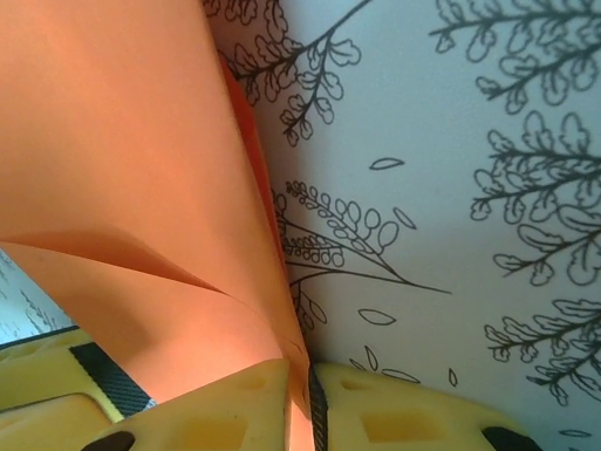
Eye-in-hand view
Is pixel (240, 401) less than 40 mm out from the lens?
No.
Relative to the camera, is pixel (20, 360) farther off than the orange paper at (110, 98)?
Yes.
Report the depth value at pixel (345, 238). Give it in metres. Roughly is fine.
0.07 m.
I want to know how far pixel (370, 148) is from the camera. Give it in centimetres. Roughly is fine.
6 cm.
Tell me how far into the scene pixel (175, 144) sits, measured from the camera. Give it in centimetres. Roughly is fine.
8 cm.
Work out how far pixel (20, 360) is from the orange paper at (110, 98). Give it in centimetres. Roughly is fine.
9 cm.
